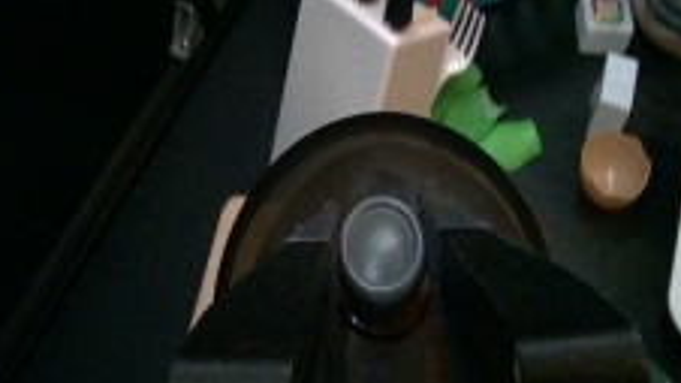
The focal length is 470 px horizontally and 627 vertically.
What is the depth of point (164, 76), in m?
0.422
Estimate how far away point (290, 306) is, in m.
0.085
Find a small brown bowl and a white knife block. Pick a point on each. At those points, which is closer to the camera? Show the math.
Small brown bowl: at (616, 167), depth ~ 33.9 cm
White knife block: at (345, 58), depth ~ 27.4 cm
Compare the depths: 27.4 < 33.9
Closer to the camera: white knife block
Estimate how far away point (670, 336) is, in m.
0.298
